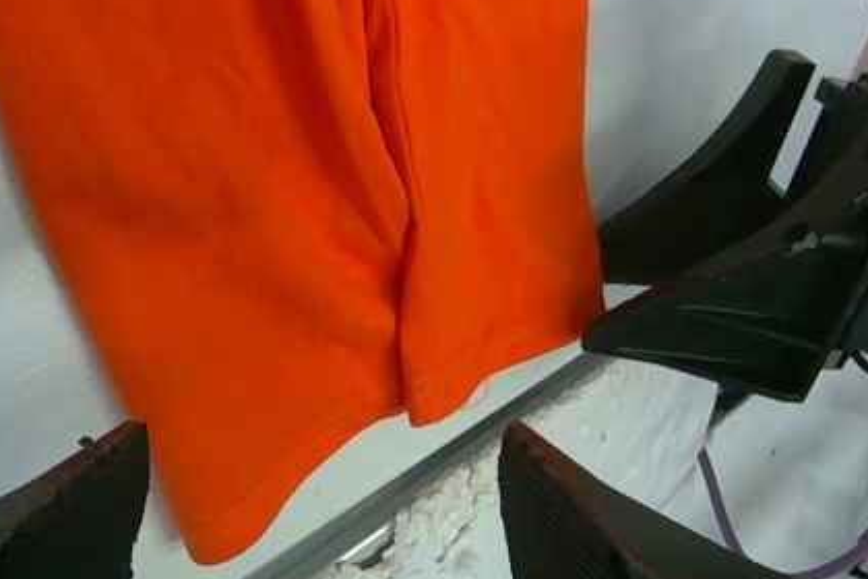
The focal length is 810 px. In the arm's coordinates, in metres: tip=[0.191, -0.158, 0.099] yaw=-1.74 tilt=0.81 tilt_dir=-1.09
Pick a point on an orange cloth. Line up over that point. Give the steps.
Orange cloth: pixel (284, 61)
Going straight down, the gripper lands at: (108, 332)
Error right in the picture ≈ 0.053 m
Error up in the picture ≈ 0.066 m
Picture right, in the arm's axes = (cos(yaw), sin(yaw)) = (cos(-1.74), sin(-1.74)) = (-0.168, -0.986)
Picture up, in the arm's axes = (-sin(yaw), cos(yaw)) = (0.986, -0.168)
Move = error right · picture right + error up · picture up = 0.053 · (-0.168, -0.986) + 0.066 · (0.986, -0.168) = (0.056, -0.063) m
Goal = tip + move = (0.191, -0.158) + (0.056, -0.063) = (0.247, -0.221) m
Distance to move = √(0.056² + (-0.063)²) = 0.084 m
Lined up before the move (within 0.02 m)? 0.084 ≥ 0.02, so no
